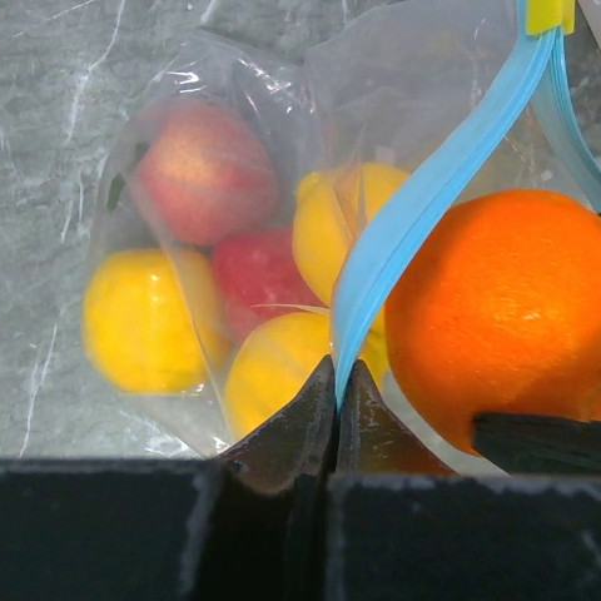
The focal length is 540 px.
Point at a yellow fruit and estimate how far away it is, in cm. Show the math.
Position in the image: (139, 334)
Endpoints: (155, 249), (155, 392)
Size in the image = 392 - 249 = 143 px
Real size: about 6.8 cm
Depth = focal length * real size / size in the image = 540 * 6.8 / 143 = 25.7 cm
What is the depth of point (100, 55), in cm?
30.3
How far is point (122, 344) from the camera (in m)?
0.250
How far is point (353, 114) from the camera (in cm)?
32.8
